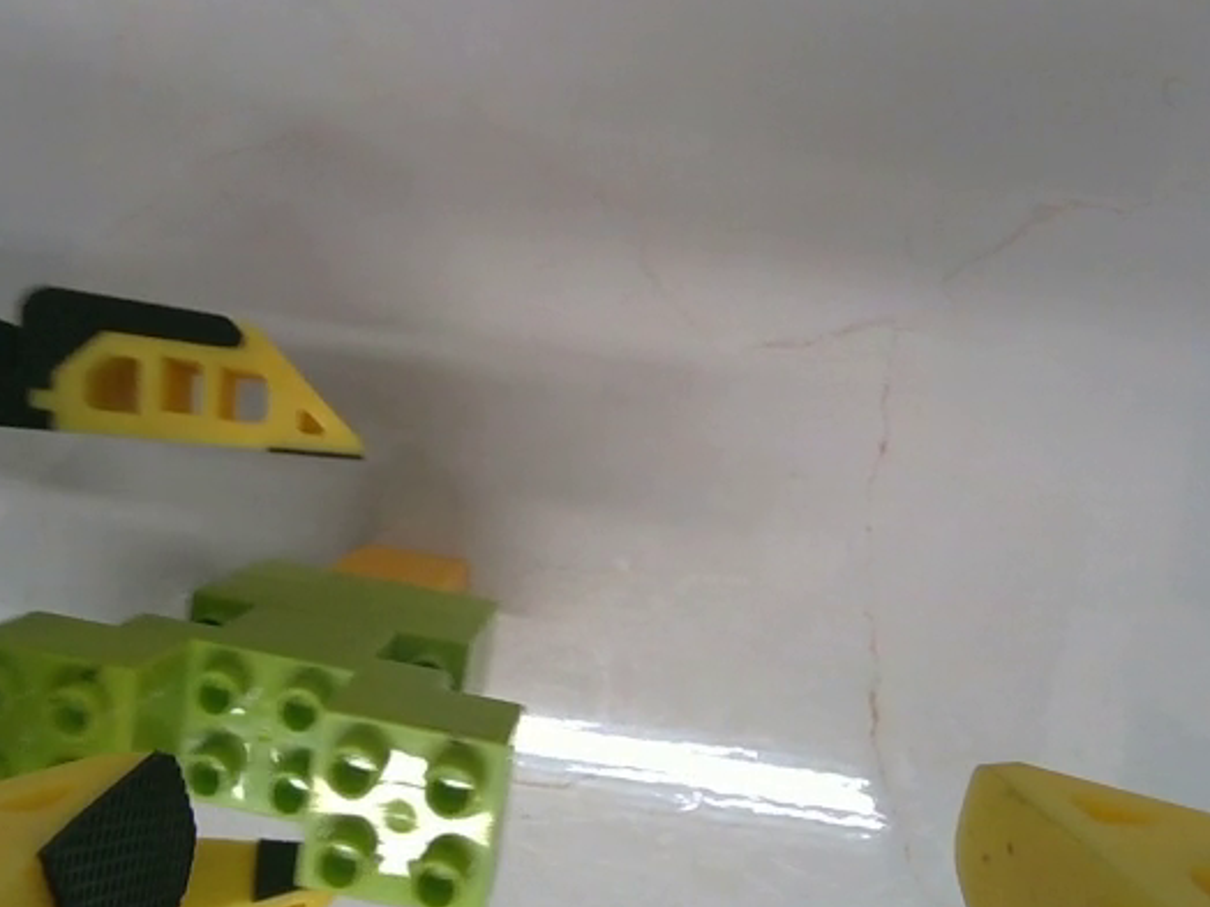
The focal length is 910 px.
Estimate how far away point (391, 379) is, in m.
0.267
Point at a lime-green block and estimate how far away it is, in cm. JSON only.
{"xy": [51, 688], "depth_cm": 15.3}
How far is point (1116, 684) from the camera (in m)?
0.256
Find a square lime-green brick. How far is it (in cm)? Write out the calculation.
Location: (412, 781)
Opposite edges: (391, 903), (429, 673)
Span in the image = √((429 - 391)² + (903 - 673)²) = 233 px
Real span ≈ 3.9 cm
Distance = focal length · real span / span in the image = 910 · 3.9 / 233 = 15.2 cm
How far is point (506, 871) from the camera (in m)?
0.279
